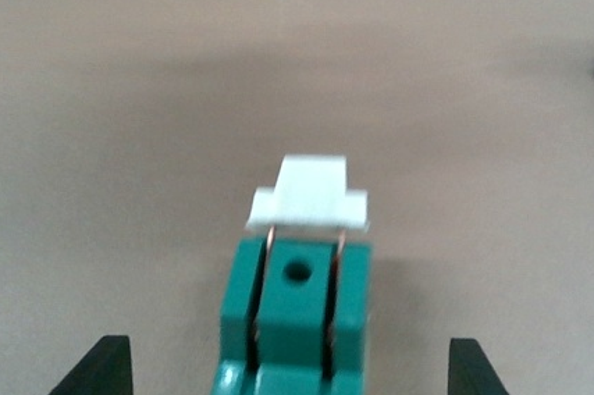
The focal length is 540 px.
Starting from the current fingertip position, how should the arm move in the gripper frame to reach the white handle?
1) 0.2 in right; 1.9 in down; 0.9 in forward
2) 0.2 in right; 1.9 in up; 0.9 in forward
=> 2
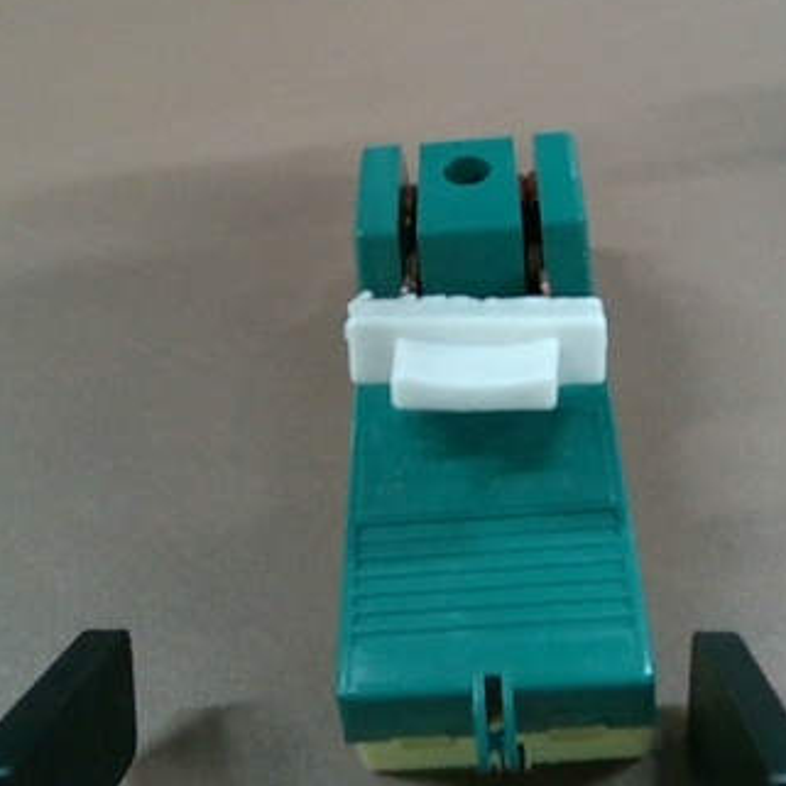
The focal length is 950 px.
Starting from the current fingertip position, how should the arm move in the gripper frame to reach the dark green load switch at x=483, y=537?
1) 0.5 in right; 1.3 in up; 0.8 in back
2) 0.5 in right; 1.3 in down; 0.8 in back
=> 1
